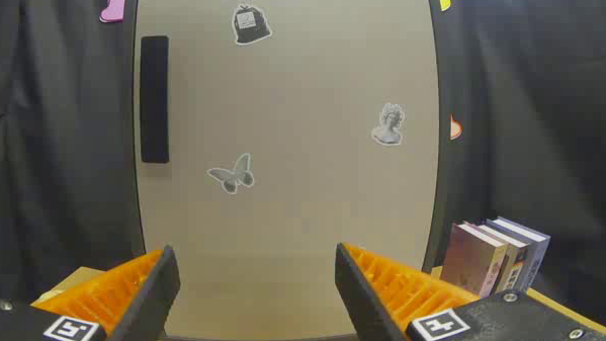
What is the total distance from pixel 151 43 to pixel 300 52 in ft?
0.507

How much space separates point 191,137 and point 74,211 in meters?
0.920

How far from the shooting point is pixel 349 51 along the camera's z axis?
315 mm

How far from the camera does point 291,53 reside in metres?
0.309

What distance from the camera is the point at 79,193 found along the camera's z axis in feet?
3.027

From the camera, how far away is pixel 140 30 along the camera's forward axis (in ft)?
0.924

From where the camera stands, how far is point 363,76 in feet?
1.064

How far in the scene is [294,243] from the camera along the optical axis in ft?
1.187

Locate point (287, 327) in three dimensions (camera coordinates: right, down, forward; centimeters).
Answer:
(-1.2, 23.9, 39.1)

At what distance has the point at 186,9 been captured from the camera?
0.283 metres

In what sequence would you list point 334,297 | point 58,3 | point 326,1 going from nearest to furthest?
point 326,1
point 334,297
point 58,3

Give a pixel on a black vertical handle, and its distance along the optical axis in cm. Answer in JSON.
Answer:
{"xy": [154, 98], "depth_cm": 29.8}

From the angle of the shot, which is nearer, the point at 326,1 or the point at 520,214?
the point at 326,1

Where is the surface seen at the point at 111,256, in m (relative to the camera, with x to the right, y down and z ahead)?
(-0.634, 0.374, 0.979)

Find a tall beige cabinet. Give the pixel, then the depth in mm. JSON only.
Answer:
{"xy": [283, 106], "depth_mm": 322}

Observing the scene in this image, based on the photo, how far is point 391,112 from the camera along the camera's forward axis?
0.338m

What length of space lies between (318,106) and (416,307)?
0.261 metres

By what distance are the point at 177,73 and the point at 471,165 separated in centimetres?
102.5
